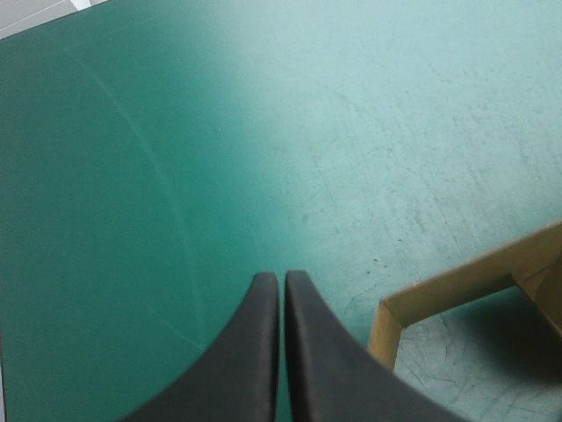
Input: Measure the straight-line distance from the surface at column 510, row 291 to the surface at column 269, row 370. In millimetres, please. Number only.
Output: 371
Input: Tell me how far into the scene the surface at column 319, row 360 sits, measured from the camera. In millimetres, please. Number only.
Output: 75
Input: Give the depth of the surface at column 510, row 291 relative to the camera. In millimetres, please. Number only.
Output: 379
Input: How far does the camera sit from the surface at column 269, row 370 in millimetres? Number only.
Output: 73
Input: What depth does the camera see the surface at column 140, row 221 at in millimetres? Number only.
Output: 456
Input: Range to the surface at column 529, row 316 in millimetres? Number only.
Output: 370
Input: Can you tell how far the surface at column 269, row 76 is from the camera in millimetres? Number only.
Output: 497
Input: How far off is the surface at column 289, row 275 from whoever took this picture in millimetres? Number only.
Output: 111
